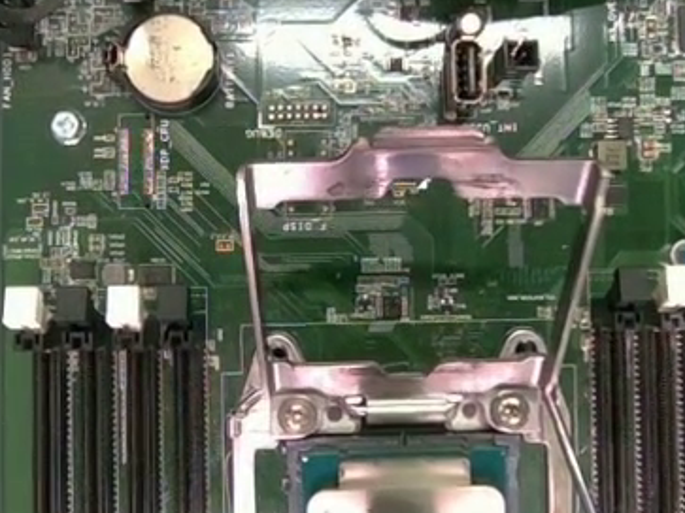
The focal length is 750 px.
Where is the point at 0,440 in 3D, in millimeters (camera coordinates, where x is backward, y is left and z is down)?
(-166, 75, 40)

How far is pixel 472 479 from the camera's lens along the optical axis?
16.4 centimetres

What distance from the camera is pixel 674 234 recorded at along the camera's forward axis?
17.1 centimetres

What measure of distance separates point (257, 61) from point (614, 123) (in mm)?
83

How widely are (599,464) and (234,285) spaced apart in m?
0.091

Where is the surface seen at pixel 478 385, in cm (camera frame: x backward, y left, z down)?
(-16.2, -2.9, 2.8)

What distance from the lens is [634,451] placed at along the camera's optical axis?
0.166 meters

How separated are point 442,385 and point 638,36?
9.3 cm

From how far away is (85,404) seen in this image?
0.165m

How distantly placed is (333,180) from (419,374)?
0.063 m

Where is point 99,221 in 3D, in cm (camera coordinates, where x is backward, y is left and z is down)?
(-17.0, 5.5, -0.8)

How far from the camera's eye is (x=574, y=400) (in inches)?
6.61

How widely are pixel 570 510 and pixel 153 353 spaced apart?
3.90 inches

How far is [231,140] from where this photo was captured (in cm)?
17.0

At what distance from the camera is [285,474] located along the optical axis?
6.57 inches

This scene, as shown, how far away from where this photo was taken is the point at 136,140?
17.0 cm

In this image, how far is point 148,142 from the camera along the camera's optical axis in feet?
0.558

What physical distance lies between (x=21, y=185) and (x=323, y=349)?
3.05 inches
